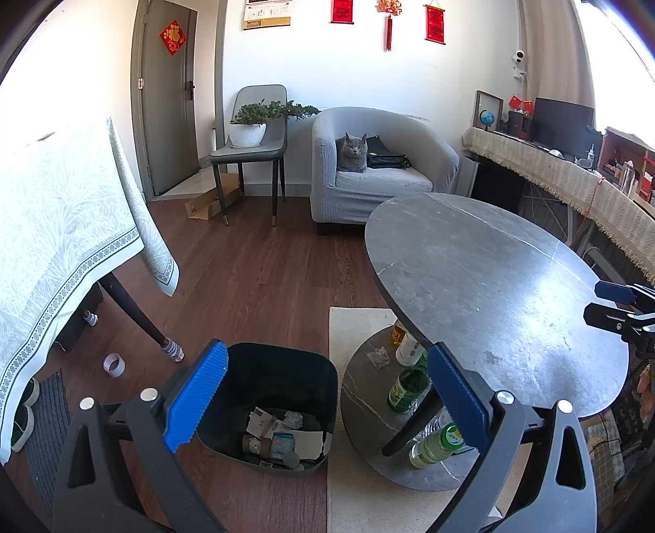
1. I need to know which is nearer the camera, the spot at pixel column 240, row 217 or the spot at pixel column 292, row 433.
The spot at pixel column 292, row 433
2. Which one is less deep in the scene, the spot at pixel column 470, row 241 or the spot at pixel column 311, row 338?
The spot at pixel column 470, row 241
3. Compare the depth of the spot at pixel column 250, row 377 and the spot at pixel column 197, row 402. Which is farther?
The spot at pixel column 250, row 377
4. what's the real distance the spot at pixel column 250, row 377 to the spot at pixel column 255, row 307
42.1 centimetres
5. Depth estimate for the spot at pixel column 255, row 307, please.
90.5 centimetres
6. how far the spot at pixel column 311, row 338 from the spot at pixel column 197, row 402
75.1 centimetres
